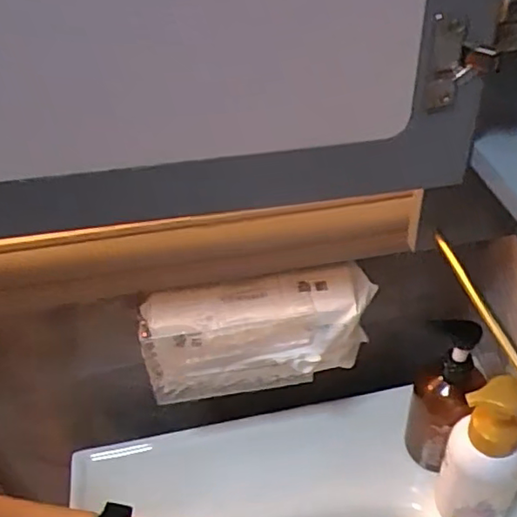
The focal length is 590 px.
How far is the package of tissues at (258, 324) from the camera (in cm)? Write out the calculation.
Opposite edges: (138, 329), (377, 290)
Actual span ≈ 25.6 cm
Span in pixels = √((377 − 138)² + (329 − 290)²) = 242 px
Depth = focal length × actual span ÷ span in pixels = 590 × 25.6 ÷ 242 = 62.4 cm
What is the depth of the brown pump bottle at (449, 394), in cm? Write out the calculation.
Opposite edges: (468, 320), (425, 469)
Actual span ≈ 16.4 cm
Span in pixels = √((468 − 425)² + (469 − 320)²) = 155 px
Depth = focal length × actual span ÷ span in pixels = 590 × 16.4 ÷ 155 = 62.4 cm
